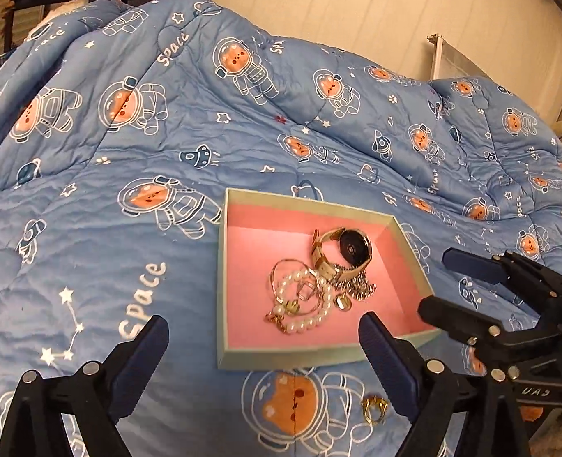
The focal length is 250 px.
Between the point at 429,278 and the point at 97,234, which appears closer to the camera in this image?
the point at 97,234

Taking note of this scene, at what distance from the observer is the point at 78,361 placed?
116mm

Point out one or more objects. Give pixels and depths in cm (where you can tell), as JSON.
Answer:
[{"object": "quilt", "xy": [121, 182], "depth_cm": 25.2}, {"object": "pearl bracelet", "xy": [306, 321]}, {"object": "watch", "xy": [351, 248], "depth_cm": 26.3}, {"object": "silver chain", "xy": [359, 286]}, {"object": "gold ring", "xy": [375, 409]}]

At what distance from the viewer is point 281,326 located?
193 millimetres

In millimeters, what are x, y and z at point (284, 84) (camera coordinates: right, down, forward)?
(10, -256, 397)

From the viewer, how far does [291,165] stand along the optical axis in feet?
1.287

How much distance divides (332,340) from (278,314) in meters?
0.054

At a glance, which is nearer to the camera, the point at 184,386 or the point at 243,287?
the point at 184,386

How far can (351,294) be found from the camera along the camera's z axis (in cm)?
24.2

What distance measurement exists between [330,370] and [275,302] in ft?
0.248

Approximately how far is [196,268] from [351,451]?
0.661 ft

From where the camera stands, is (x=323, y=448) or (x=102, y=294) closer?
(x=323, y=448)

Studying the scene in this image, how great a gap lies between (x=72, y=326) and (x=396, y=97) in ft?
2.205

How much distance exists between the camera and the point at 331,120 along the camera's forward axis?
17.43 inches

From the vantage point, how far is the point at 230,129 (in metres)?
0.377

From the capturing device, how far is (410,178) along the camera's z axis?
1.647 feet

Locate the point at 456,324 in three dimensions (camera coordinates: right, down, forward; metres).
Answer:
(0.097, 0.050, 0.106)

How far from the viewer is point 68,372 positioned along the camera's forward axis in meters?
0.106
